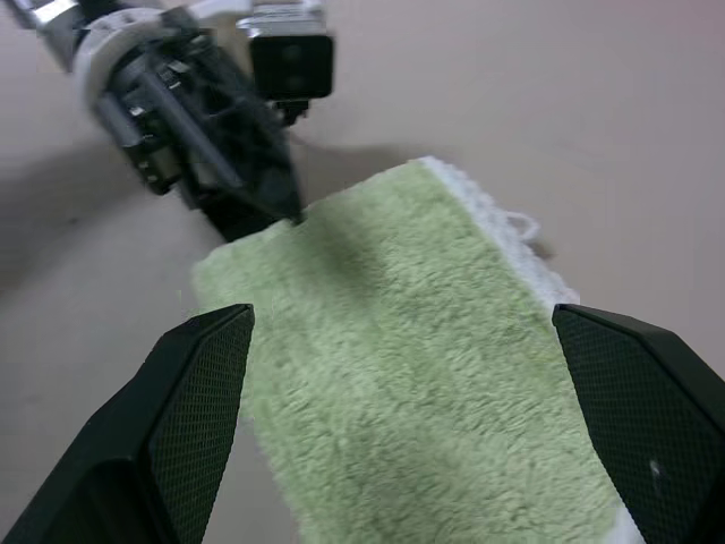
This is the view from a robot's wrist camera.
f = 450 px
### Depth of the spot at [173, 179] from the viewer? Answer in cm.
18.4 cm.

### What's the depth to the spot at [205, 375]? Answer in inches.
2.9 in.

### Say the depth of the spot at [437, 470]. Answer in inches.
6.1 in.

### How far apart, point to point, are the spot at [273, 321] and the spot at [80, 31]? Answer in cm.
13.8 cm.

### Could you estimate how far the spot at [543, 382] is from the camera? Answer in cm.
16.6 cm.

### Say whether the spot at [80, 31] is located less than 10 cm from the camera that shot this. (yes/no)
No.

